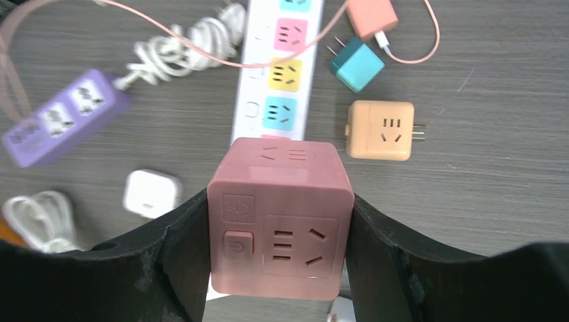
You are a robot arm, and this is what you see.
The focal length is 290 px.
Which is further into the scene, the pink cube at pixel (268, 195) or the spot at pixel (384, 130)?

The spot at pixel (384, 130)

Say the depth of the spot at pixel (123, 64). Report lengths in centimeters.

About 36.4 centimeters

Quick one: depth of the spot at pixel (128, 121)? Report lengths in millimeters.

About 369 millimeters

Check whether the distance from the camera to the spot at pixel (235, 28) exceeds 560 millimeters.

No

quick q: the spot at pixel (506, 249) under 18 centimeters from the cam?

No

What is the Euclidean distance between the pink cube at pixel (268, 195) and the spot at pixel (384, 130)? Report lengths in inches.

About 7.8 inches

